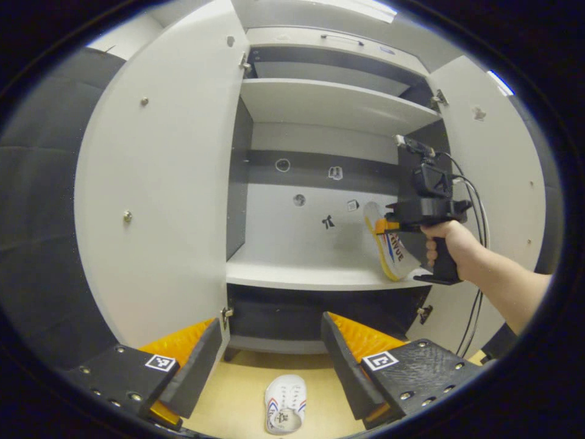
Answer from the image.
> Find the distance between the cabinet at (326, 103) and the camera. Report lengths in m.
0.398m
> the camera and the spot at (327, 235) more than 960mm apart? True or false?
False
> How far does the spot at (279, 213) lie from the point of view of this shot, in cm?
55.8cm
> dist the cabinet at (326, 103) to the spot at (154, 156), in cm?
43.0cm
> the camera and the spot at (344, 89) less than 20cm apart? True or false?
False
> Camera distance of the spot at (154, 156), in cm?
12.6cm
